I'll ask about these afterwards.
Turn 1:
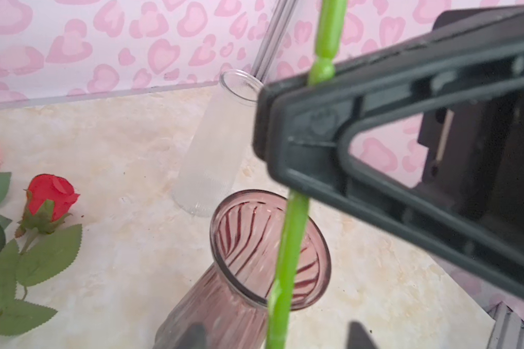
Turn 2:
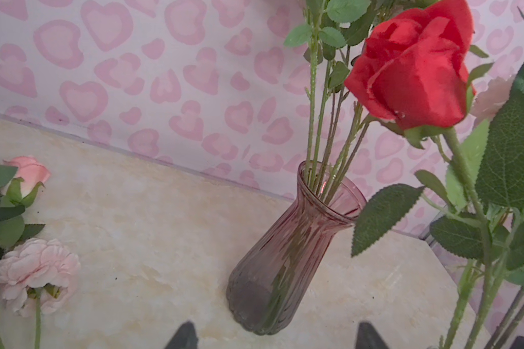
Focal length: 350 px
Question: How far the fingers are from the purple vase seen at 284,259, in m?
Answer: 0.34 metres

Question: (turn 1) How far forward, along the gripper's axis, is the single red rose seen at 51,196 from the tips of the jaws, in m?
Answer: 0.27 metres

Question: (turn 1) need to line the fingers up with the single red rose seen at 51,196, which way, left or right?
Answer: left

